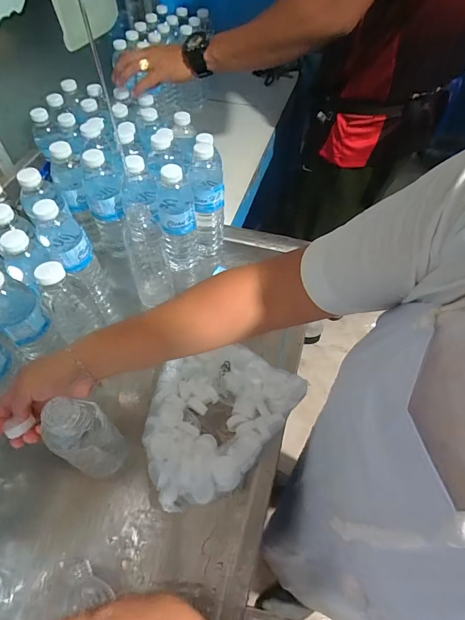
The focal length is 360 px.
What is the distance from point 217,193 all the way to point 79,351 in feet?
1.147

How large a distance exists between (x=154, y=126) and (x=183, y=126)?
0.061 meters

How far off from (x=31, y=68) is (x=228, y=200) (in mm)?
656

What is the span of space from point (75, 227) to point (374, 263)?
16.47 inches

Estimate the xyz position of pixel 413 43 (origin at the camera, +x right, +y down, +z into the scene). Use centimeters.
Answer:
(35.1, -51.8, 70.6)

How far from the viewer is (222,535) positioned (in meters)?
0.451

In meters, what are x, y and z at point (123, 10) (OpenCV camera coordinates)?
(-0.314, -0.858, 1.027)

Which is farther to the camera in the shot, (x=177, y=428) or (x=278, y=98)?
(x=278, y=98)

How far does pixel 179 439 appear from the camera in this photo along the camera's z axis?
0.489 meters

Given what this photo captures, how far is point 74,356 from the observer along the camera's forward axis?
0.391 metres

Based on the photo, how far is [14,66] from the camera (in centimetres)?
68.3

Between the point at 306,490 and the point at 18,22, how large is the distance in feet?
3.101

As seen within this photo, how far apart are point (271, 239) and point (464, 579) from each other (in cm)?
60.3

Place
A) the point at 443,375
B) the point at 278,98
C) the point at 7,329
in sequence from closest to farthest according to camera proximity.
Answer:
the point at 443,375
the point at 7,329
the point at 278,98

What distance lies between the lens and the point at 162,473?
45.7 centimetres

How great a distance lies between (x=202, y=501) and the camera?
460 millimetres

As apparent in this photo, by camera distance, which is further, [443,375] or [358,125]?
[358,125]

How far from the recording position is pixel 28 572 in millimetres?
439

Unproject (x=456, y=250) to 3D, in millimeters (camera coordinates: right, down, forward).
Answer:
(149, -39, 241)

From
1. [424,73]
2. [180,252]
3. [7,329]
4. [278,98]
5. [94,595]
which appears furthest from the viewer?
[278,98]

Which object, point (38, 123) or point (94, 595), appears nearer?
point (94, 595)

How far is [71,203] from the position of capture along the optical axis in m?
0.604

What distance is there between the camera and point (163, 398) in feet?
1.703
